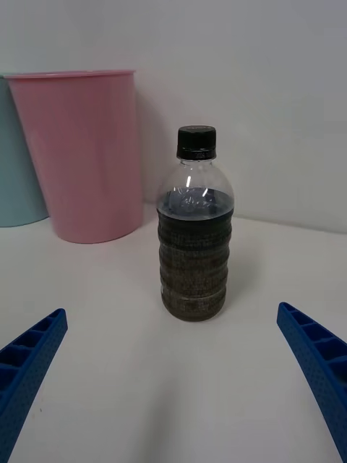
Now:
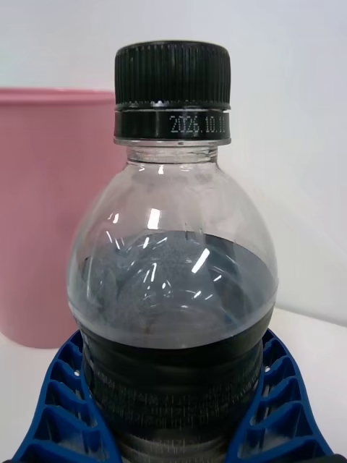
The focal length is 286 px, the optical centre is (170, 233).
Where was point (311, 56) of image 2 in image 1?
[250, 38]
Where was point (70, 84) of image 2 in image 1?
[94, 68]
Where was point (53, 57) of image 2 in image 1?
[82, 50]
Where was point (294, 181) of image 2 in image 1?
[249, 124]
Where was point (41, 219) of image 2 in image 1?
[88, 150]
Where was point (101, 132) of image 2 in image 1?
[121, 95]
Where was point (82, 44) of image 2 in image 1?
[101, 40]
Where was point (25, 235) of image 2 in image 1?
[79, 161]
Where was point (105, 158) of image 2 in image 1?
[124, 112]
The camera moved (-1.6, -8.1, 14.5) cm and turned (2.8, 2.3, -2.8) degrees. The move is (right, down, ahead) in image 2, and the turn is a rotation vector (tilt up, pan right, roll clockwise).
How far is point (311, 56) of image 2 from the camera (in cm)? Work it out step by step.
Match in image 1: (250, 38)
Lens distortion: too large to triangulate
Depth by eye: about 22.8 cm
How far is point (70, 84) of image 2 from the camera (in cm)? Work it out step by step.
Match in image 1: (94, 68)
Lens distortion: small
With the camera's turn undone = (94, 68) rotated by (-2.8, -2.3, 2.8) degrees = (92, 81)
Disparity in x = 92 - 70 = 22 px
Pixels from centre = 92 - 170 = -78 px
Depth = (focal length * move right - pixels from centre * move ahead) / disparity = (286 * (-1.6) - (-78) * 14.5) / 22 = (-457.6 - (-1131)) / 22 = 673.4 / 22 = 30.6 cm
